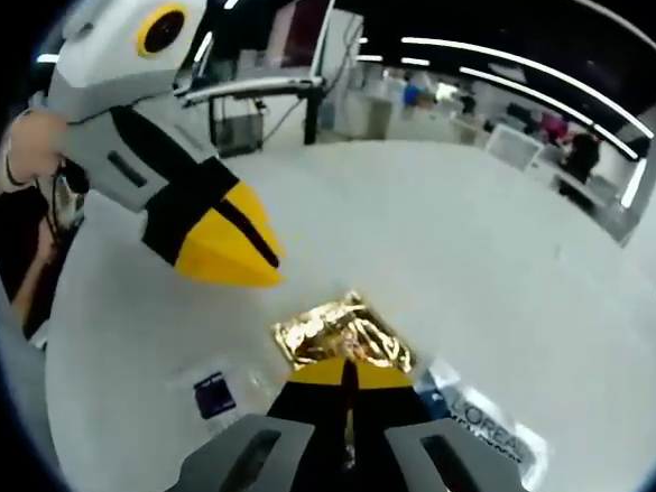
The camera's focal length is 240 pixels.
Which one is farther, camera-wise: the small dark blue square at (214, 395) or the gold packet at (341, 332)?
the gold packet

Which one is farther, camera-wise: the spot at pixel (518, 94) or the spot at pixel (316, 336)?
the spot at pixel (518, 94)

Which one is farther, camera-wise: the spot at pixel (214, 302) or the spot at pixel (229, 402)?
the spot at pixel (214, 302)

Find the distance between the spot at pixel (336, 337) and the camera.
13.3 centimetres

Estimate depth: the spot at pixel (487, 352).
12.2 centimetres

